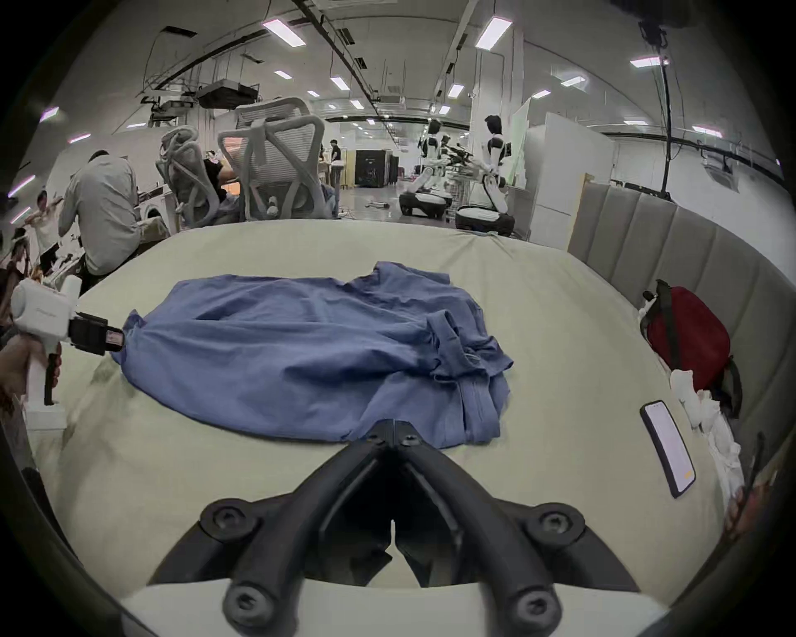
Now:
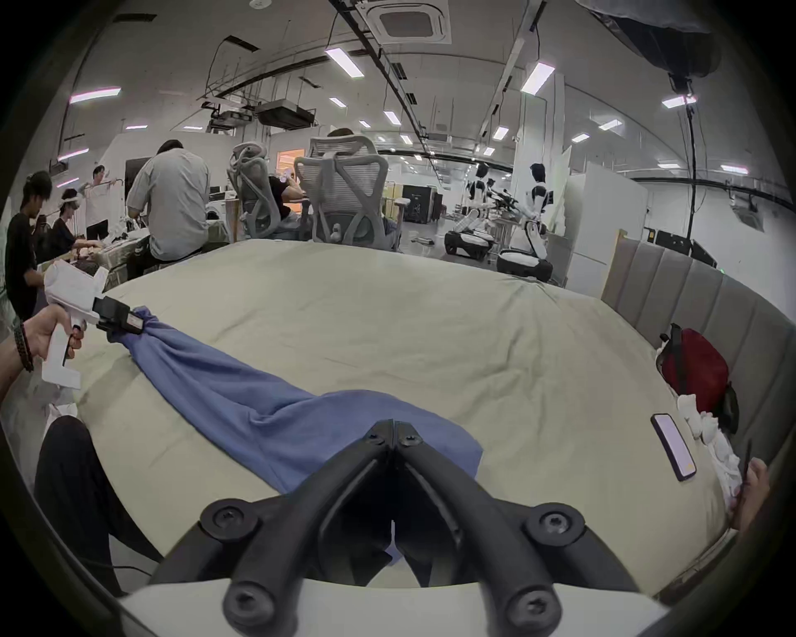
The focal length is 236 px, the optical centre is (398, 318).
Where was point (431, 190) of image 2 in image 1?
[385, 153]
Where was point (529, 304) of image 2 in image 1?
[478, 260]
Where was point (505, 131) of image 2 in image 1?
[460, 88]
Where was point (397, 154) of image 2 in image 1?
[350, 120]
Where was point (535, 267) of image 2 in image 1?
[495, 221]
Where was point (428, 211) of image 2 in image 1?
[384, 174]
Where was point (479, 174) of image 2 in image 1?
[431, 131]
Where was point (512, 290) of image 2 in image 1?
[458, 246]
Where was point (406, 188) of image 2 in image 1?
[359, 153]
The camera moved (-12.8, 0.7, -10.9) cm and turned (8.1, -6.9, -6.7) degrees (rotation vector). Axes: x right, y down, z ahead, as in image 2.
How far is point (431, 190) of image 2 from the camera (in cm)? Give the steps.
Same point in image 1: (385, 153)
Lens distortion: too large to triangulate
Estimated depth ≈ 651.8 cm
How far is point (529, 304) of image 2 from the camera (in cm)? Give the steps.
Same point in image 1: (478, 260)
Lens distortion: too large to triangulate
Estimated depth ≈ 67.1 cm
